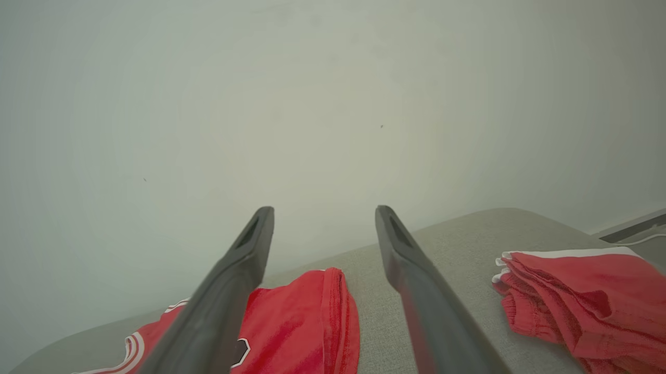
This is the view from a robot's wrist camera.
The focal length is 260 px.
the spot at (184, 178) camera range ... 57.4 centimetres
3D distance between the spot at (329, 209) and the spot at (601, 268) ... 46.3 centimetres
viewer distance to the spot at (511, 61) ... 55.3 centimetres
